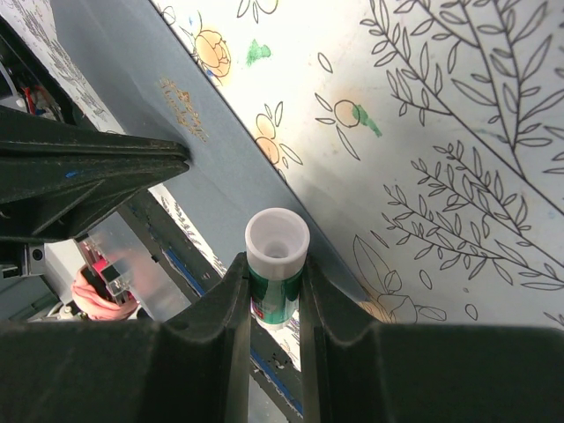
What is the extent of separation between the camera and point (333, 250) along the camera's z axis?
13.5 centimetres

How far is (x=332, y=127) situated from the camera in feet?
0.335

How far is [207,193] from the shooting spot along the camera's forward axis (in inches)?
7.33

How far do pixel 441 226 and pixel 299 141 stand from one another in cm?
5.1

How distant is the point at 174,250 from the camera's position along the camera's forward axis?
0.987 feet

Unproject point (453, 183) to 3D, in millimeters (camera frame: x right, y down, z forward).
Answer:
(42, -8, 85)

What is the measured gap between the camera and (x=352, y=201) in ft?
0.371

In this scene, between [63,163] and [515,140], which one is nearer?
[515,140]

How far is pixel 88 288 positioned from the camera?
85.7cm

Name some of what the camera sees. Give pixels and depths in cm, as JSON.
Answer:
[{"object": "glue stick", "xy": [277, 236], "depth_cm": 11.3}]

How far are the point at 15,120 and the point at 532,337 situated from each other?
0.173 meters

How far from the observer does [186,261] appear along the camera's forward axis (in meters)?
0.295

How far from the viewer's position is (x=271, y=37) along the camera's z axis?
0.100 m

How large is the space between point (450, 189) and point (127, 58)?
0.524 feet

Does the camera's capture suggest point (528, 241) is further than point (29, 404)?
Yes

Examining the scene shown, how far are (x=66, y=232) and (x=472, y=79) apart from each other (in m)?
0.193

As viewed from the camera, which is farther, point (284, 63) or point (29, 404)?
point (284, 63)

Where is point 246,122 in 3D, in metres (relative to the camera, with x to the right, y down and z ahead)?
(-0.014, -0.035, 0.130)
